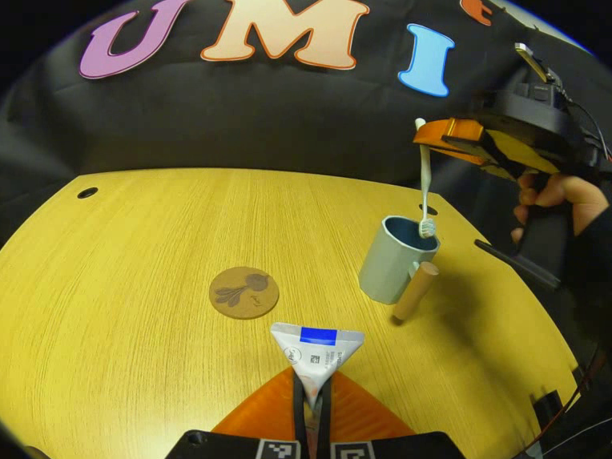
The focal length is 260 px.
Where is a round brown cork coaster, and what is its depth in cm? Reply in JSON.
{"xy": [243, 289], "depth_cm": 27.8}
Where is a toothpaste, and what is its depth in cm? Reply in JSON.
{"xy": [319, 349], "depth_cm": 12.9}
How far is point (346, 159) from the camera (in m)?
0.602
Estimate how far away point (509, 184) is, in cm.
58.8
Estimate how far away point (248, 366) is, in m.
0.214
